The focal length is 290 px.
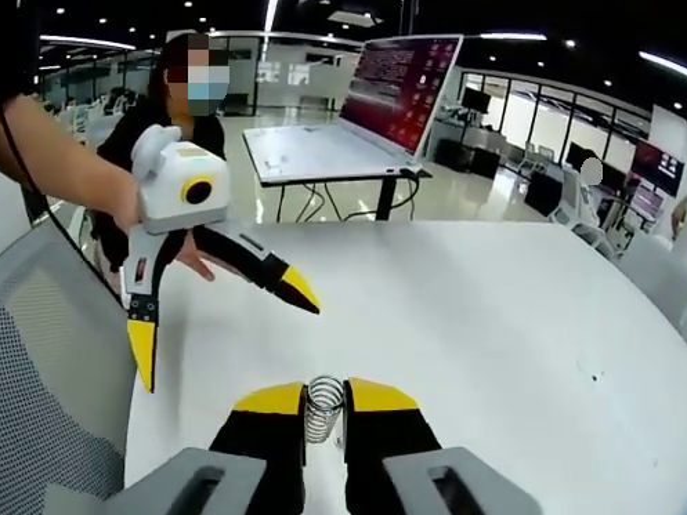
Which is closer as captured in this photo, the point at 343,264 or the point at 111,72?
the point at 343,264

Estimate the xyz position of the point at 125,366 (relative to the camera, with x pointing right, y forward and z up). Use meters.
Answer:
(-0.232, 0.235, -0.120)

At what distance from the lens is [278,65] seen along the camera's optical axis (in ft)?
15.033

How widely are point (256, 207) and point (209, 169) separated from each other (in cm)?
231.1

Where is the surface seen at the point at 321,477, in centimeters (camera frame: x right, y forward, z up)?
(-1.4, 19.3, -18.3)

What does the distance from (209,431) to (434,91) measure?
0.533 meters

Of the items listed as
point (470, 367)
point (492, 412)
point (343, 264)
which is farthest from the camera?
point (343, 264)

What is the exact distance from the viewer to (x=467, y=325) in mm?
383

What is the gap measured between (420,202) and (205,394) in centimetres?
314.3

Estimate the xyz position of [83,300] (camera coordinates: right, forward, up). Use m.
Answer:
(-0.256, 0.203, -0.043)

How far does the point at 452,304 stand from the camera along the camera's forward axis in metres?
0.419

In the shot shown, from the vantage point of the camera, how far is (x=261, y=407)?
0.277ft

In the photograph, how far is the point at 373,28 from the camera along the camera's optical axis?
439.8cm

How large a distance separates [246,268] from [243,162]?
3.618m

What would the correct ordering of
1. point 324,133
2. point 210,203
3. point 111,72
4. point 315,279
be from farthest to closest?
point 111,72 > point 324,133 > point 315,279 > point 210,203

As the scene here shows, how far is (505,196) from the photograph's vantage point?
4098 mm

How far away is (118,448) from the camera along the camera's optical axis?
0.172 m

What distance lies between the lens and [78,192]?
19.9 centimetres

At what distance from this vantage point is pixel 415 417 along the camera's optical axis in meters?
0.079

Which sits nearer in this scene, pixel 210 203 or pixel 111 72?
pixel 210 203

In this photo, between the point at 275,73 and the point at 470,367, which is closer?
the point at 470,367

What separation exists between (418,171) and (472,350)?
0.289 meters

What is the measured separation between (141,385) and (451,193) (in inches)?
152.38
